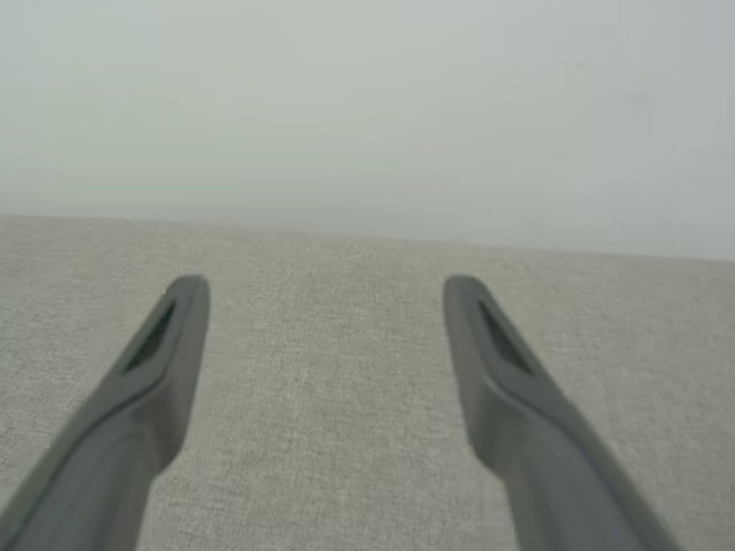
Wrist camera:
in the picture how much farther away point x=531, y=134 is than point x=235, y=381
A. 273mm B. 138mm C. 70mm D. 541mm
Answer:
A
Tell me how far it is between point x=235, y=180 and point x=686, y=365.
A. 234mm B. 987mm C. 481mm D. 2025mm
Answer:
C
Please tell me whether point x=189, y=212 or point x=576, y=365 is farther from the camera.
A. point x=189, y=212 B. point x=576, y=365
Answer:
A
Checking: how far is point x=189, y=212 from point x=235, y=381?
A. 191mm B. 417mm
Answer:
B
